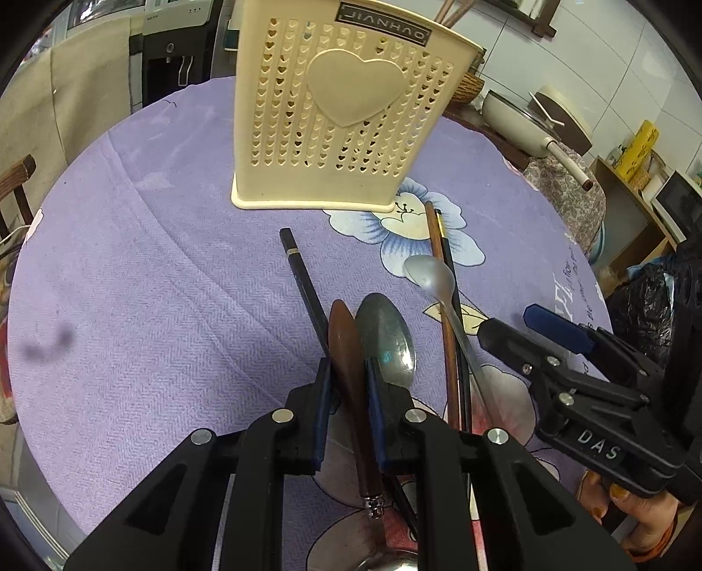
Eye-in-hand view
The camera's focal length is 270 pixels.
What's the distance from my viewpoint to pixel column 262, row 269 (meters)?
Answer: 0.155 meters
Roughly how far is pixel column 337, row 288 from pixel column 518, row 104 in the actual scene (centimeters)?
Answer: 90.8 centimeters
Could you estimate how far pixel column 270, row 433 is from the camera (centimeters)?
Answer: 6.7 centimeters
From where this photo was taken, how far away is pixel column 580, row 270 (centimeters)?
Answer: 29.6 centimeters
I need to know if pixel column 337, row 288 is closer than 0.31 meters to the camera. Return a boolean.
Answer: true
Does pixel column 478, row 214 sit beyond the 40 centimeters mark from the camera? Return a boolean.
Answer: false
